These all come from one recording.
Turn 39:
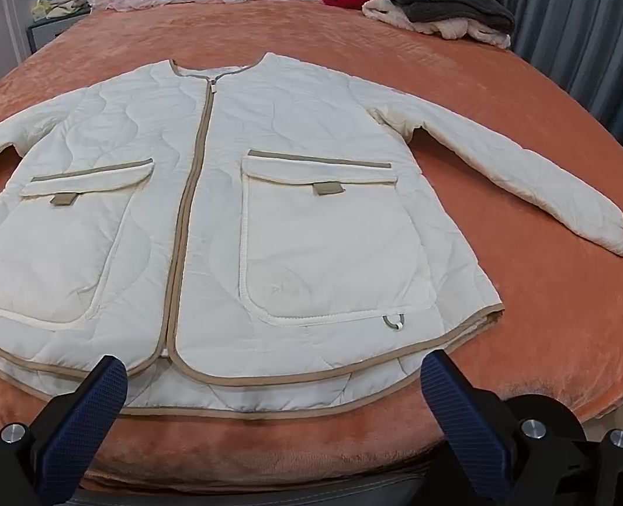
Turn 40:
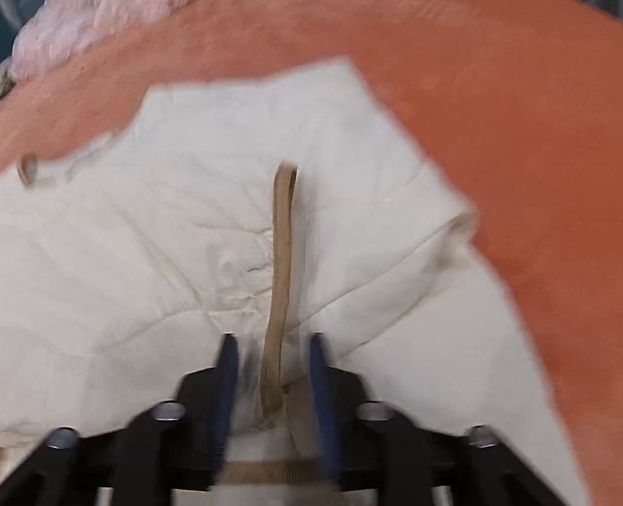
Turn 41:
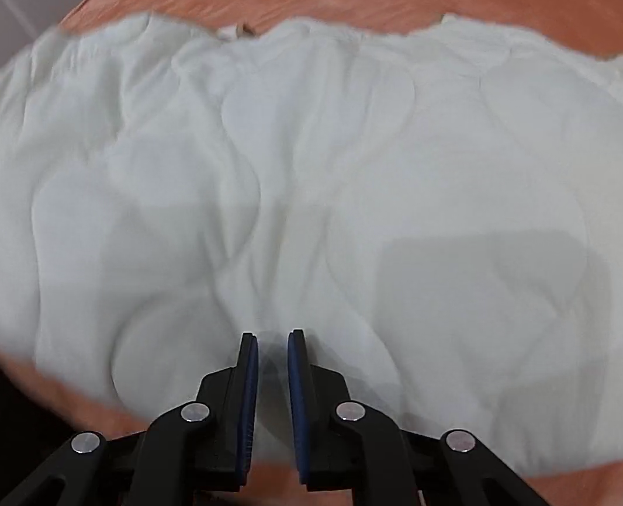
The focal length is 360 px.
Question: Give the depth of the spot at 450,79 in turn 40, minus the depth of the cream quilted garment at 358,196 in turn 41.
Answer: 13.7 centimeters

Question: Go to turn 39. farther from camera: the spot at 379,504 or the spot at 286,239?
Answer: the spot at 286,239

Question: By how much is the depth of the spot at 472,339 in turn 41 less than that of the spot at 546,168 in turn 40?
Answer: 7.6 centimeters

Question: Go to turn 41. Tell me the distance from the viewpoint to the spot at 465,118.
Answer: 15.6 centimeters

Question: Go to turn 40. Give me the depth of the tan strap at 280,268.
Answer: 13.3 centimeters

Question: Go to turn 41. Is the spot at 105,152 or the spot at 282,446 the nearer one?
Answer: the spot at 282,446

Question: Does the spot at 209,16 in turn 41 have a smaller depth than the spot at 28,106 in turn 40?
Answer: yep

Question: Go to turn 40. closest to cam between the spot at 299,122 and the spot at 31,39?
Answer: the spot at 299,122

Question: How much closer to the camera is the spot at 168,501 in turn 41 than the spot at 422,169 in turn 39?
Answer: 38.0 centimeters

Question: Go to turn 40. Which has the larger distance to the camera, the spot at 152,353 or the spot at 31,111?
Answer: the spot at 31,111

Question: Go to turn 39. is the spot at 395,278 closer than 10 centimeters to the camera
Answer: nope

